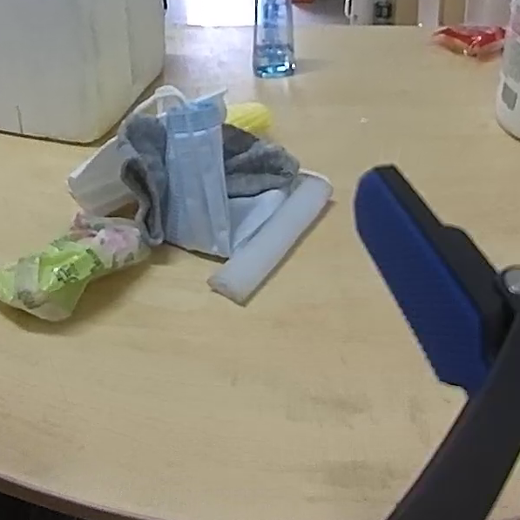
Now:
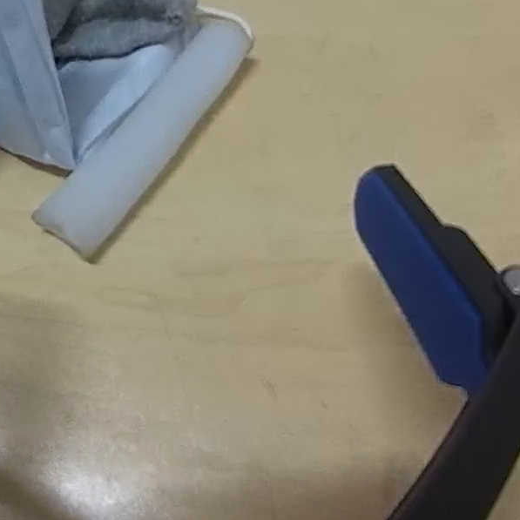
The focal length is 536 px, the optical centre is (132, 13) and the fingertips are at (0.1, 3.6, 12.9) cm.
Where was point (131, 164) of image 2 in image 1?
[263, 255]
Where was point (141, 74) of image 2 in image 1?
[266, 206]
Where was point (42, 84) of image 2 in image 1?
[219, 206]
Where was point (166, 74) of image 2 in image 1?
[281, 207]
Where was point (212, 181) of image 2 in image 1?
[309, 266]
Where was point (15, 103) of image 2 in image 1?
[202, 215]
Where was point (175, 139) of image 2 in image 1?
[288, 243]
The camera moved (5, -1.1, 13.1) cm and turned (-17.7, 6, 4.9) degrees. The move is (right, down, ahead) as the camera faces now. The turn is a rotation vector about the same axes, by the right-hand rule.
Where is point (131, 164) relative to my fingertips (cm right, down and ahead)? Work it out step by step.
Same point in image 1: (263, 255)
Lens distortion: too large to triangulate
Depth: about 16.8 cm
Right of the camera = (x - centre x) * depth / focal length = (131 - 132) * 16.8 / 536 = 0.0 cm
Down from the camera = (y - centre y) * depth / focal length = (164 - 13) * 16.8 / 536 = 4.7 cm
Offset = (right, down, depth) - fingertips = (0.0, 4.7, 16.8) - (0.1, 3.6, 12.9) = (-0.1, 1.1, 3.9) cm
Would closing now pinch that exact spot? no
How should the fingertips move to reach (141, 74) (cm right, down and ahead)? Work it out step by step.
Same point in image 1: (266, 206)
Lens distortion: too large to triangulate
Depth: about 20.3 cm
Right of the camera = (x - centre x) * depth / focal length = (141 - 132) * 20.3 / 536 = 0.3 cm
Down from the camera = (y - centre y) * depth / focal length = (74 - 13) * 20.3 / 536 = 2.3 cm
Offset = (right, down, depth) - fingertips = (0.3, 2.3, 20.3) - (0.1, 3.6, 12.9) = (0.2, -1.3, 7.4) cm
Would closing now pinch that exact spot? no
